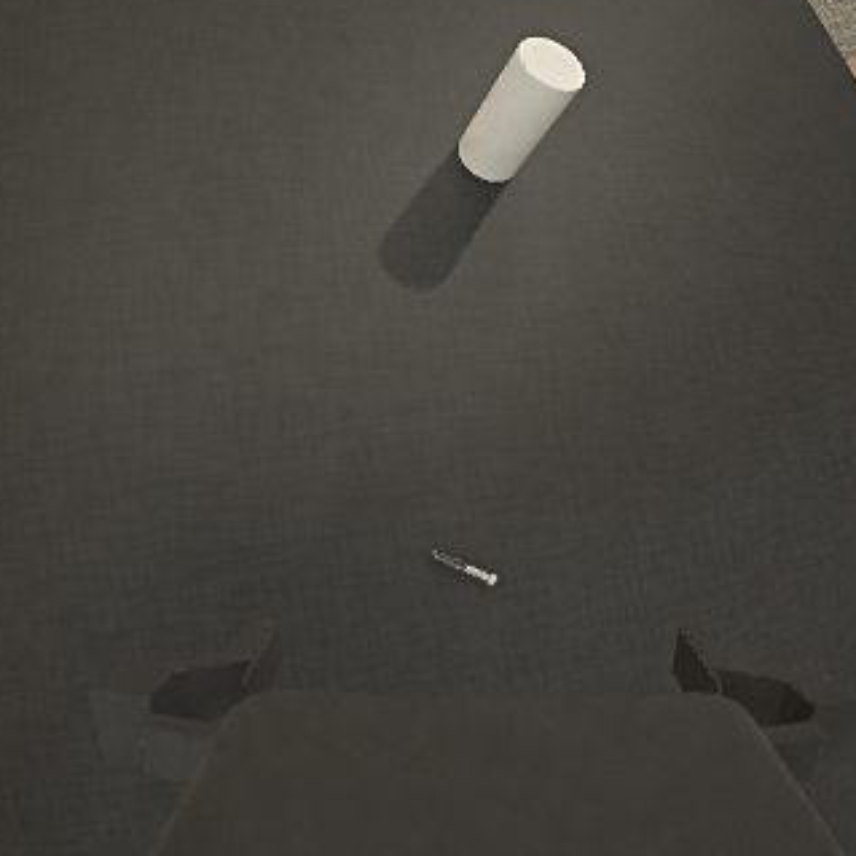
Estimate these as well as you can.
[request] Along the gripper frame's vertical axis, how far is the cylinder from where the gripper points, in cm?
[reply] 16.4 cm up
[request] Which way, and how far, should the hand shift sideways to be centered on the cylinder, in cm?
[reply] 2.0 cm right
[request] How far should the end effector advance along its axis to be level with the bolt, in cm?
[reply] 7.5 cm
